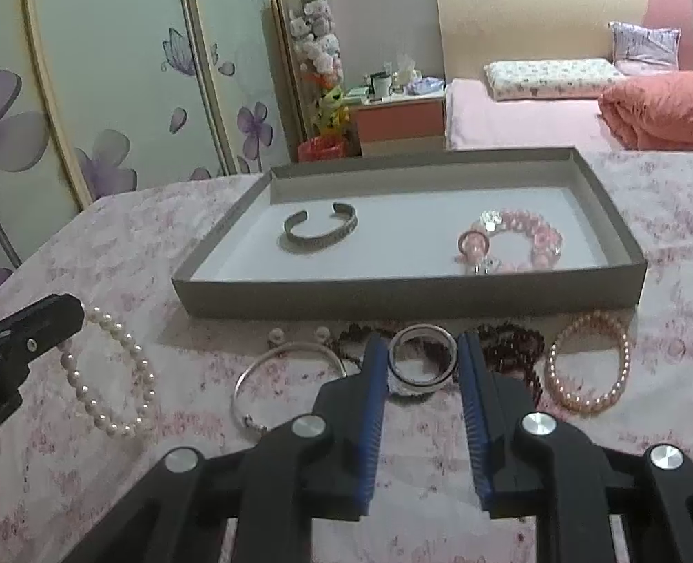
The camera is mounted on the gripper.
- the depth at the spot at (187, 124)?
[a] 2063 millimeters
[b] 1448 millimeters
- [b] 1448 millimeters
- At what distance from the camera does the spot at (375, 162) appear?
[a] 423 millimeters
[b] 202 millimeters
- [a] 423 millimeters
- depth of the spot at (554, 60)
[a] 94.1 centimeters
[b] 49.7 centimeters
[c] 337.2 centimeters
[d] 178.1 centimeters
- [d] 178.1 centimeters
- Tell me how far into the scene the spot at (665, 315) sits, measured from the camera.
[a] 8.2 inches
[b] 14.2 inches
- [a] 8.2 inches
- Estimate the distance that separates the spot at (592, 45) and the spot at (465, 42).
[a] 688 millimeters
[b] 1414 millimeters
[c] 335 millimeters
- [a] 688 millimeters
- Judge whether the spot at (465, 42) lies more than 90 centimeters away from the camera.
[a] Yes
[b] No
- [a] Yes
